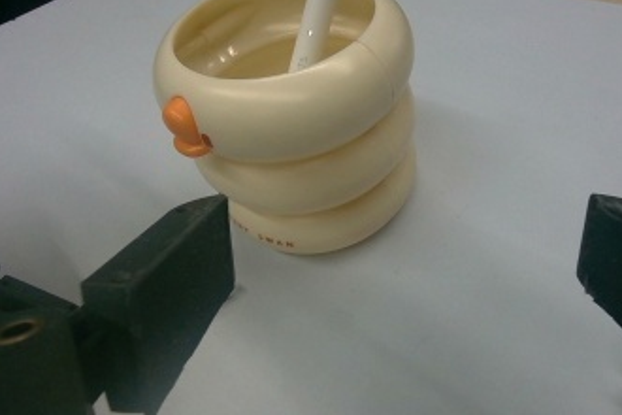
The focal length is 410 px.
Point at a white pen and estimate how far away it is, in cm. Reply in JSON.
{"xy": [302, 53], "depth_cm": 17.0}
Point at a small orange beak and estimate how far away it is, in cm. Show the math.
Pixel: (191, 142)
Endpoints: (168, 102), (199, 156)
Size in the image = sqrt((199 - 168)^2 + (156 - 102)^2) = 62 px
Real size ≈ 2.0 cm
Distance from the camera = focal length * real size / size in the image = 410 * 2.0 / 62 = 13.2 cm
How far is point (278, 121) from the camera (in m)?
0.129
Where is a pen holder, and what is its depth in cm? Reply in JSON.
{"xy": [296, 138], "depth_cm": 13.5}
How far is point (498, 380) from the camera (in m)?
0.154
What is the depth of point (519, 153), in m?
0.223
